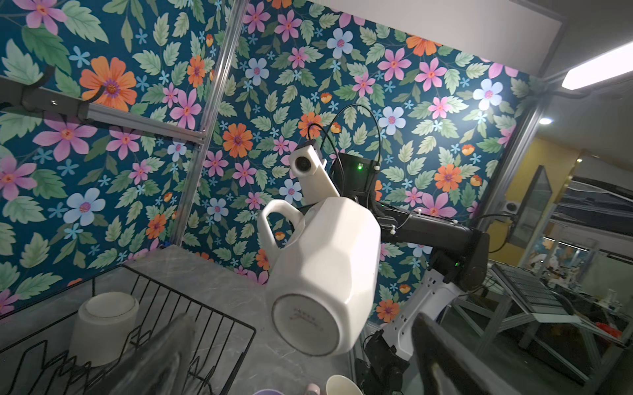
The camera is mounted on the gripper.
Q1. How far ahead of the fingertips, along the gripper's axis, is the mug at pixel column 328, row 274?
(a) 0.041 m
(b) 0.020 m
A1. (a)

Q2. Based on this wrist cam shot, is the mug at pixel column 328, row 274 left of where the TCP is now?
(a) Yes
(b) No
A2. (b)

